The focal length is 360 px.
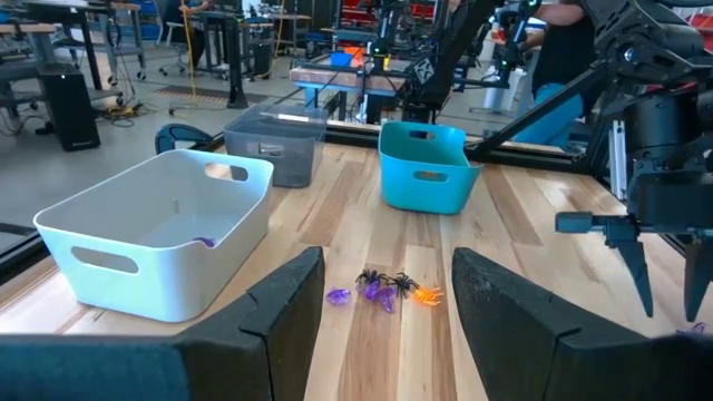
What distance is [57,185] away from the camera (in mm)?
2327

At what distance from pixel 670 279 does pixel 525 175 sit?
0.311 m

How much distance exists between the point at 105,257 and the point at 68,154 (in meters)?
3.265

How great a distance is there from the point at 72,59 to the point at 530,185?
4522 mm

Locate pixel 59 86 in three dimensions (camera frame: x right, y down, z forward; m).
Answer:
(-2.224, -0.874, 2.648)

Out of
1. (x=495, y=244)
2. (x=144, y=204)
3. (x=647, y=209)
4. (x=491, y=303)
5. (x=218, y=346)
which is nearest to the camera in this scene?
(x=218, y=346)

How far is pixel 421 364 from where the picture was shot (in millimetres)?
287

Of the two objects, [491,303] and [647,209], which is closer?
[491,303]

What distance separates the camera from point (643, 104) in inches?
13.36

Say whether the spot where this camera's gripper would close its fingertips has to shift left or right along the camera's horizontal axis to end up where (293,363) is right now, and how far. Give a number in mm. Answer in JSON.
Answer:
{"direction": "left", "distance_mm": 24}

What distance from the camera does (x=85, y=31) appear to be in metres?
3.451

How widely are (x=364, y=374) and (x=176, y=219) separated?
30.5 cm

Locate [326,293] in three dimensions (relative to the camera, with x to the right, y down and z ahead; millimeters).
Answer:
(-31, 87, 350)

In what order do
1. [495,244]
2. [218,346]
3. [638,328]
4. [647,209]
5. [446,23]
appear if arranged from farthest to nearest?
[446,23] > [495,244] > [638,328] > [647,209] > [218,346]

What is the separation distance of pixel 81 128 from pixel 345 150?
3087mm

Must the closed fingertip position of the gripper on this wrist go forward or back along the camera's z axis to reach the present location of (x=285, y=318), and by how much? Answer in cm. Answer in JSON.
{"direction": "back", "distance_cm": 4.3}

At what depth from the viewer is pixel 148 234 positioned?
40.8cm

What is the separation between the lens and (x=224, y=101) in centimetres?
459.4

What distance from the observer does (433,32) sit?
65.3 centimetres

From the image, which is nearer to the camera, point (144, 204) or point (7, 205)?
point (144, 204)

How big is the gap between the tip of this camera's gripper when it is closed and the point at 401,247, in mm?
329

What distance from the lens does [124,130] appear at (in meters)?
3.386

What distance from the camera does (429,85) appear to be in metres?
0.662

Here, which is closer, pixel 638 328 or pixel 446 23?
pixel 638 328

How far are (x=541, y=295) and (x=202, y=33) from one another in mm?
5534

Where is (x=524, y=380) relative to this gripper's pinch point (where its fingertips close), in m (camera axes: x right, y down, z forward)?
(0.022, 0.015, -0.040)

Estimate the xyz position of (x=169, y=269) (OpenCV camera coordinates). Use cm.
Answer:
(-14.3, 4.9, 27.1)
